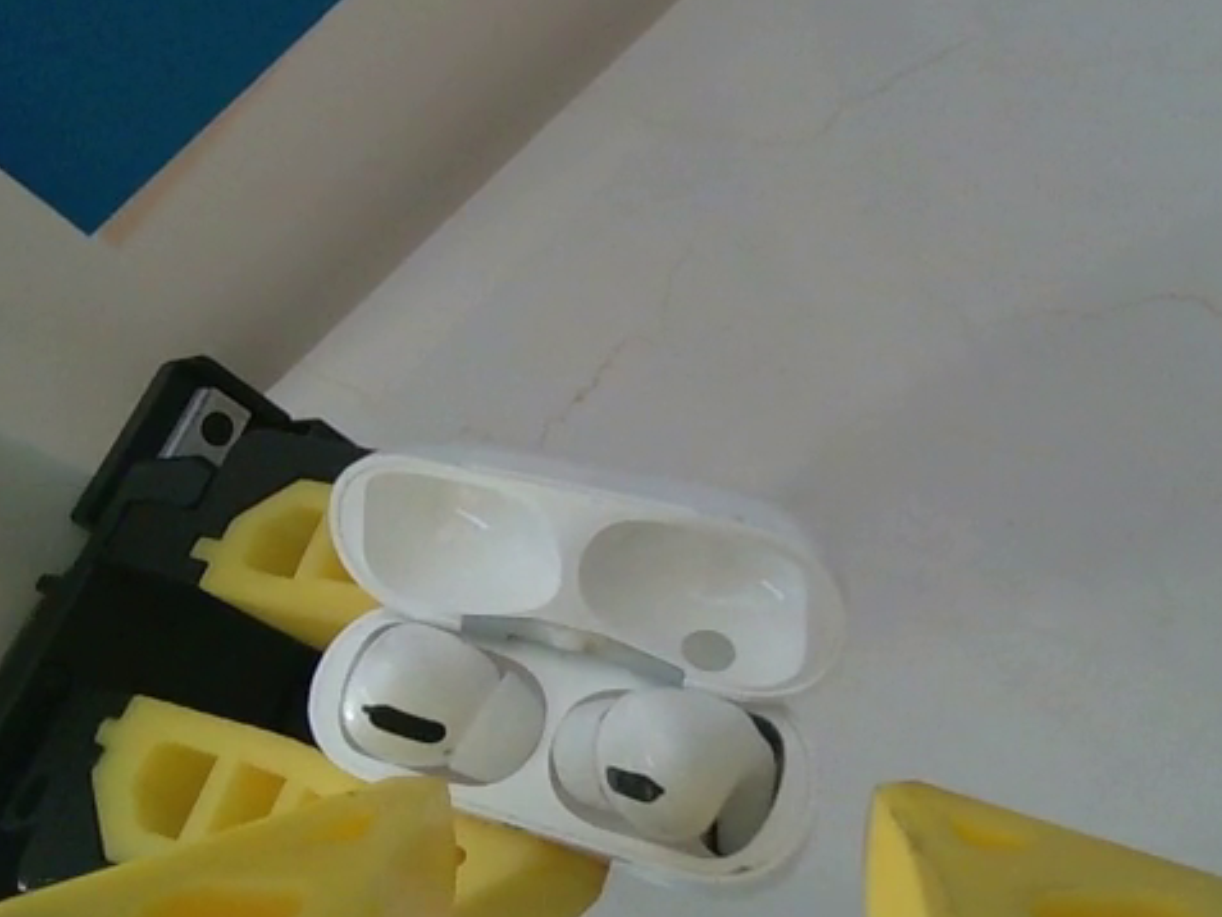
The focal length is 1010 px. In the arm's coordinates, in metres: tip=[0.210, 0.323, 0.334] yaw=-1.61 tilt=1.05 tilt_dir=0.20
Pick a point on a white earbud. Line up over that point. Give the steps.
White earbud: at (431, 703)
Spot straight below the gripper: (690, 841)
Gap right in the picture ≈ -0.025 m
Gap up in the picture ≈ 0.013 m
Picture right, in the arm's axes = (cos(yaw), sin(yaw)) = (cos(-1.61), sin(-1.61)) = (-0.039, -0.999)
Picture up, in the arm's axes = (-sin(yaw), cos(yaw)) = (0.999, -0.039)
Move = gap right · picture right + gap up · picture up = -0.025 · (-0.039, -0.999) + 0.013 · (0.999, -0.039) = (0.014, 0.024) m
New position = tip + move = (0.210, 0.323) + (0.014, 0.024) = (0.224, 0.347) m
Distance to move = √(0.014² + 0.024²) = 0.028 m
Lined up to begin with (within 0.02 m)? 0.028 ≥ 0.02, so no
